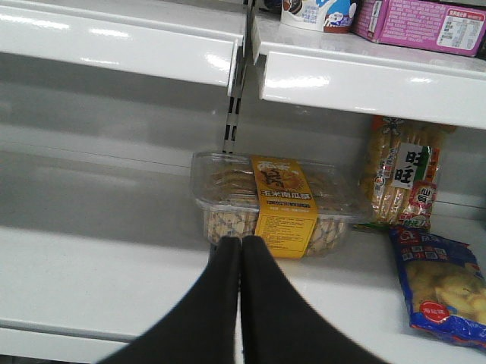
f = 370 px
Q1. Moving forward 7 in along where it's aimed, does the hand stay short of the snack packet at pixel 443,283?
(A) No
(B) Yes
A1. (B) Yes

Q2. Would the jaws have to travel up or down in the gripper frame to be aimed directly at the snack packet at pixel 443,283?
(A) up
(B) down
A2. (B) down

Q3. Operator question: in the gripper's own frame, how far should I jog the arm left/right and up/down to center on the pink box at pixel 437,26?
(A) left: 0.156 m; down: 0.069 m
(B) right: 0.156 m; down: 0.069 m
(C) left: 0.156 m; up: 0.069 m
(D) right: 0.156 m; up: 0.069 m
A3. (D) right: 0.156 m; up: 0.069 m

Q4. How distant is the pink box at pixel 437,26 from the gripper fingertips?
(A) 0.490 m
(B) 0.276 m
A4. (B) 0.276 m

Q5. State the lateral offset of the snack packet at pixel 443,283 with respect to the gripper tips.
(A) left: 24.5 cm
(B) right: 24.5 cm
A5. (B) right: 24.5 cm

